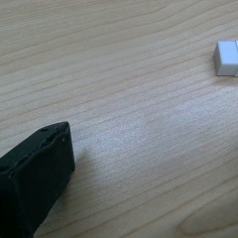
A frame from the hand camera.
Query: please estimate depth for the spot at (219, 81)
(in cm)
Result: 11.4 cm
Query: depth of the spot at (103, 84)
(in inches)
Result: 4.8 in
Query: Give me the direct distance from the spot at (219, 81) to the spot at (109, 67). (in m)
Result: 0.064 m
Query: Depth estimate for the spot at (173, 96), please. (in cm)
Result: 11.4 cm
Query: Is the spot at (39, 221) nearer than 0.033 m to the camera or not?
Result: No
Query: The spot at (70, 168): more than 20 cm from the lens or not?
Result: No
